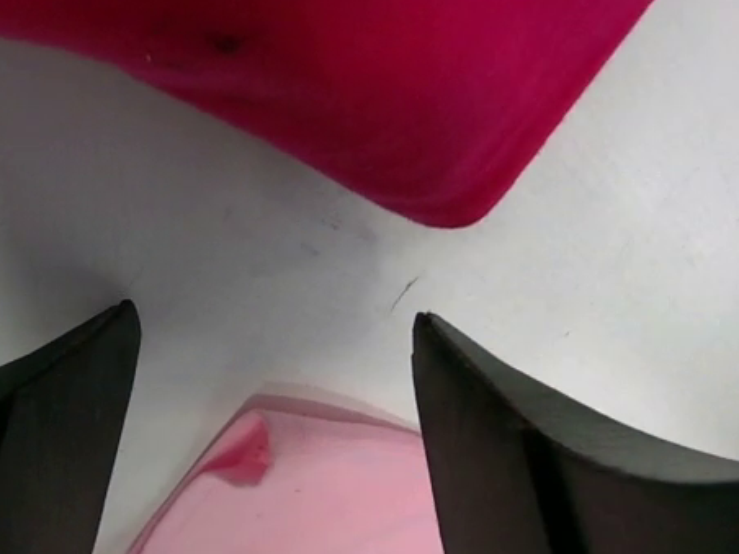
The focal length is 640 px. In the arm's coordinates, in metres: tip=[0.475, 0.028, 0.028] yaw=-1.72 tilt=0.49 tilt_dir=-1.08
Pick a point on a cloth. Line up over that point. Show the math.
Cloth: pixel (396, 15)
Going straight down, the gripper lands at: (252, 287)
Error right in the image ~ 0.002 m
Error up in the image ~ 0.079 m
Image right, in the arm's axes = (cos(yaw), sin(yaw)) = (cos(-1.72), sin(-1.72)) = (-0.149, -0.989)
Image up, in the arm's axes = (-sin(yaw), cos(yaw)) = (0.989, -0.149)
Move = error right * image right + error up * image up = 0.002 * (-0.149, -0.989) + 0.079 * (0.989, -0.149) = (0.078, -0.014) m
Target = tip + move = (0.475, 0.028) + (0.078, -0.014) = (0.553, 0.014) m
Length of the move = sqrt(0.078**2 + (-0.014)**2) = 0.079 m
Already lined up (within 0.02 m)? 0.079 >= 0.02, so no
